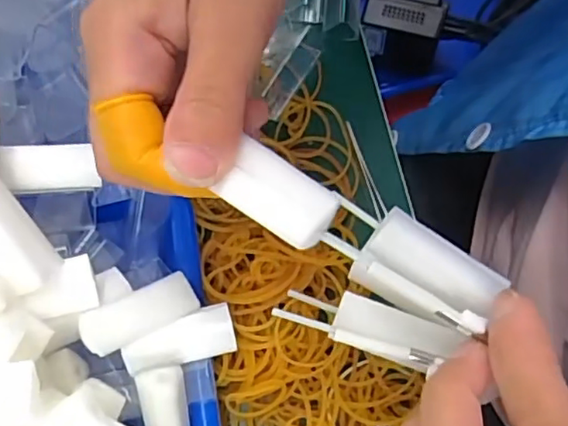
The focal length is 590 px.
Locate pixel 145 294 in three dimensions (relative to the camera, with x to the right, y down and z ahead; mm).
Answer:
(-56, 33, 238)

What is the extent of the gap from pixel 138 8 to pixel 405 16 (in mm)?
448

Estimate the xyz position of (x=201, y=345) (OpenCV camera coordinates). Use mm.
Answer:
(-33, 54, 237)

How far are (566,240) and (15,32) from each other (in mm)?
298

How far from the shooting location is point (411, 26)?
0.58 metres

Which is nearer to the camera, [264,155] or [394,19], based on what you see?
[264,155]

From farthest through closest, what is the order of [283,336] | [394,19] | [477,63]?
[394,19] → [477,63] → [283,336]

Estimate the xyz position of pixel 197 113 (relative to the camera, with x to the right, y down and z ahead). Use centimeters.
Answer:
(-2.5, -2.9, 17.2)

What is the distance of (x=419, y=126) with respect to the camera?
48.0 centimetres

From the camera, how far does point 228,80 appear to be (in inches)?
6.83

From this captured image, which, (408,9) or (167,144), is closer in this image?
(167,144)

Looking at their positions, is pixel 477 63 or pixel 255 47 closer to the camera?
pixel 255 47

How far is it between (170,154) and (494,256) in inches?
12.13

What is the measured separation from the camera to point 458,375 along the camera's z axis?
0.544 ft

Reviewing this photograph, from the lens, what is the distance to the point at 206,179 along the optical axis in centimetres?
17.3

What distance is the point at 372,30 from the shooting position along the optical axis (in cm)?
59.2

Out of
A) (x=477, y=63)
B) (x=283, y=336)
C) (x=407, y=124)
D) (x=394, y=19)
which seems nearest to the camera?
(x=283, y=336)

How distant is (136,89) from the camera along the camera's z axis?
184 millimetres

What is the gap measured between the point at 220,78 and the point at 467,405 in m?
0.12

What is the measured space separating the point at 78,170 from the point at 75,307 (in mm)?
57

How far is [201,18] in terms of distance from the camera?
0.18 m

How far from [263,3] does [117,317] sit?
130mm

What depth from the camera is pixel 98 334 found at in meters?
0.22
